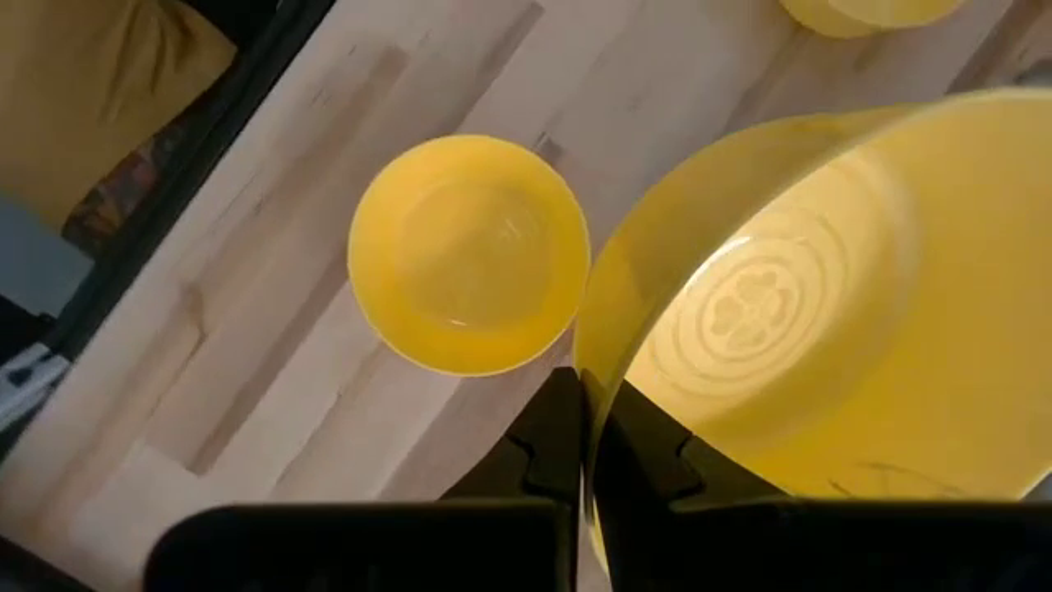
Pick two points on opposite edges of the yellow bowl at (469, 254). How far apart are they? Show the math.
Actual span: about 11.9 cm
Edges: (439, 371), (497, 139)
Span in the image = sqrt((497 - 439)^2 + (371 - 139)^2) = 239 px
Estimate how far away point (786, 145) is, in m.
0.09
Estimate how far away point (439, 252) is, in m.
0.31
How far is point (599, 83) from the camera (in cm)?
30.9
